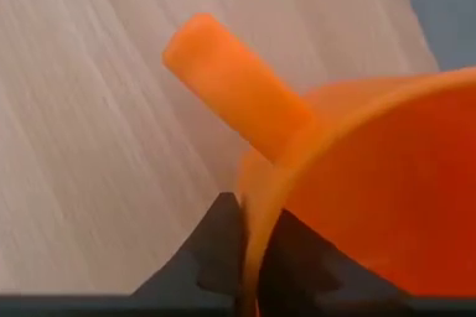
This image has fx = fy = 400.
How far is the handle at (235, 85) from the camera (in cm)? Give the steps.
Physical span ≈ 1.5 cm
Edge pixels: (213, 109), (260, 59)
Apparent span = √((260 − 213)² + (109 − 59)²) = 69 px
Depth = focal length × physical span / apparent span = 400 × 1.5 / 69 = 8.7 cm
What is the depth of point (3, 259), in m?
0.149
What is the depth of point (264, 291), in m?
0.072
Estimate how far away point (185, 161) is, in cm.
15.1
